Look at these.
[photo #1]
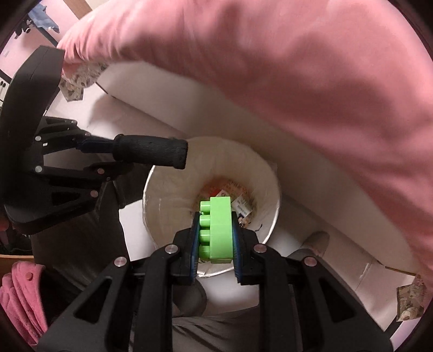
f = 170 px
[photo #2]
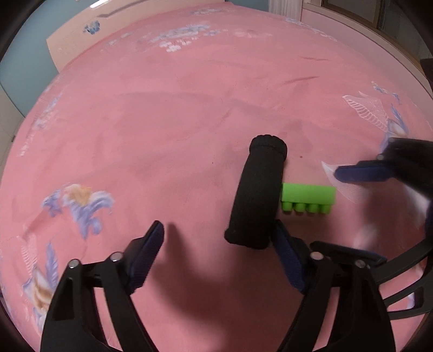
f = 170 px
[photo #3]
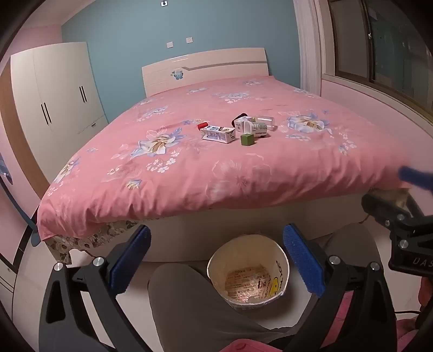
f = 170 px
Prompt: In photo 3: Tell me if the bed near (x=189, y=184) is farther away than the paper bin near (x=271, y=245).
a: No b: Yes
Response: a

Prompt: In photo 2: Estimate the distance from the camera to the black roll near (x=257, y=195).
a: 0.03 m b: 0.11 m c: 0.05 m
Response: b

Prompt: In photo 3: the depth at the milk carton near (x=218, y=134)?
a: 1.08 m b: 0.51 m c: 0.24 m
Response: b

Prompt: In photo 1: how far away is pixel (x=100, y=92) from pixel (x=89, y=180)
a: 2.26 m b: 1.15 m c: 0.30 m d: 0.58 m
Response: b

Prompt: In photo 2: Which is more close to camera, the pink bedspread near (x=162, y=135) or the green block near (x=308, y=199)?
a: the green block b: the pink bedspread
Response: a

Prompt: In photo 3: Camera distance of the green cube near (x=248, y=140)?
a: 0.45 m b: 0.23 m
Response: a

